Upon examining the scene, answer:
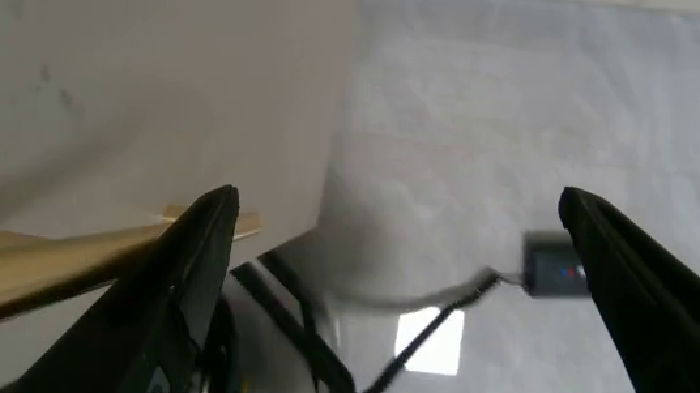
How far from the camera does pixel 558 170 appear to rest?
2.394 ft

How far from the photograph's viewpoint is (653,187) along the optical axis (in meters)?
0.716

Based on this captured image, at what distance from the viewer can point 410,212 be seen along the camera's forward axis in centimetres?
75.3

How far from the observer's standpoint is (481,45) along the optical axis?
0.739 m

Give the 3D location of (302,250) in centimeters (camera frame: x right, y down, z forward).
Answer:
(-8.7, 9.8, 77.8)

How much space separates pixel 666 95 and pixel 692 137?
0.085 metres

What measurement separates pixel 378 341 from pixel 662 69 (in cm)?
69.7

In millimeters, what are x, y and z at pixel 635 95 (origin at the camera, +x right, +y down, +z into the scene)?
(497, -176, 721)

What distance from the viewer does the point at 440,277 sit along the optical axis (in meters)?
0.751

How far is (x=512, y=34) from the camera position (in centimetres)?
73.7

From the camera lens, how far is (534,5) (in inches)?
28.97

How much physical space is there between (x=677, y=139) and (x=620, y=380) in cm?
43.8

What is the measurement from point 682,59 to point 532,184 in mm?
349

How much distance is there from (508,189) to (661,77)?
0.331m

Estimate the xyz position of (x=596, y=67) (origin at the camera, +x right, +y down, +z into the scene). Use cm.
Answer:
(43.0, -22.6, 72.8)

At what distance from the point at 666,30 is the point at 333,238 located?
69.7cm

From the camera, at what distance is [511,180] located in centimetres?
73.7

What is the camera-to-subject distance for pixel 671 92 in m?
0.716
